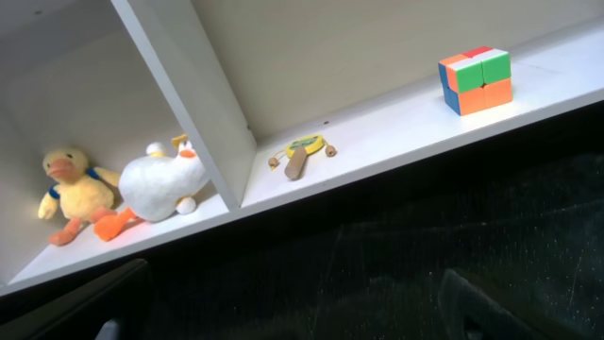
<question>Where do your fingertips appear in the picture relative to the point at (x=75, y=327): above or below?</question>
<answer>The fingertips appear above the point at (x=75, y=327) in the picture.</answer>
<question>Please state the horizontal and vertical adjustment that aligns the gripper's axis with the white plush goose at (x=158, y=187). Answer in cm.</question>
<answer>To center the white plush goose at (x=158, y=187) on the tool axis, the gripper moves 16.1 centimeters to the left and 10.2 centimeters down.</answer>
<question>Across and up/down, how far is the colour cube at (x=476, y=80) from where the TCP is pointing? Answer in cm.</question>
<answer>That's 17.0 centimeters to the right and 1.0 centimeters up.</answer>
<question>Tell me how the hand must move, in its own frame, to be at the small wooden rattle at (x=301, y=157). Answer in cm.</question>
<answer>The hand-frame displacement from the fingertips to the small wooden rattle at (x=301, y=157) is 0.4 centimeters to the left, 8.2 centimeters down and 25.5 centimeters forward.</answer>
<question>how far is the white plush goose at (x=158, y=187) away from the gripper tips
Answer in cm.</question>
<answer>Around 28.8 centimeters to the white plush goose at (x=158, y=187).</answer>
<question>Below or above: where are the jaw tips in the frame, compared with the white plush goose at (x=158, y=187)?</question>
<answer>In the frame, the jaw tips are below the white plush goose at (x=158, y=187).</answer>
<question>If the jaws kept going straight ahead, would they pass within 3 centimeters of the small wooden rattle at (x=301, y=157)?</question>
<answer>no</answer>
